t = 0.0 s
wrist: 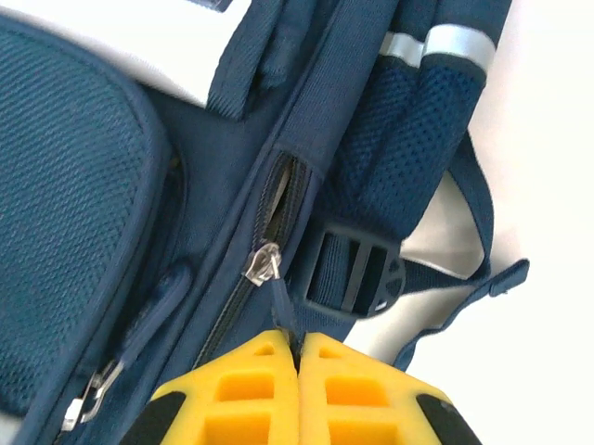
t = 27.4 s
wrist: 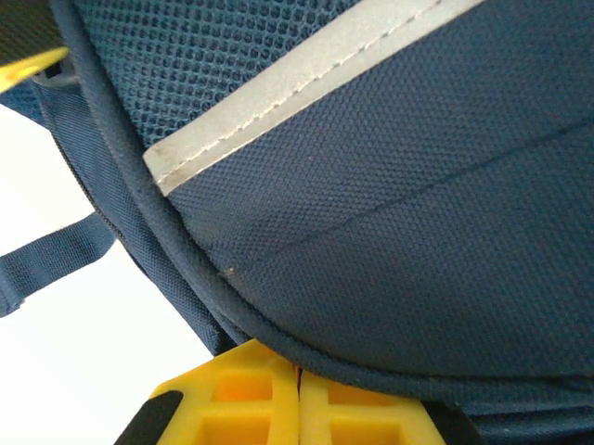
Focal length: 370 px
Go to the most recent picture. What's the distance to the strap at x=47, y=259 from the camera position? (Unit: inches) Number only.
7.8

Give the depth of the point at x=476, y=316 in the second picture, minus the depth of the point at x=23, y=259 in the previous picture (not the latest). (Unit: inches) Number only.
-1.6

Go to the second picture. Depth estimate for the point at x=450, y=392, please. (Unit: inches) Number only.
2.4

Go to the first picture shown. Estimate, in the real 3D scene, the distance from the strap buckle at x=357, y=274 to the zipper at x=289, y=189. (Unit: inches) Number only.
1.5

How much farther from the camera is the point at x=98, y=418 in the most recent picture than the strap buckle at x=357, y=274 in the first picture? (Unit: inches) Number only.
3.2

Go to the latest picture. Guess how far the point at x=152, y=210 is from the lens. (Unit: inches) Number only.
2.7

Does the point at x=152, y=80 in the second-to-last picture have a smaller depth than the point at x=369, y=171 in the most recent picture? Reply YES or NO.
NO

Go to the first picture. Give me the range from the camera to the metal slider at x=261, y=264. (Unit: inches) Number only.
4.6

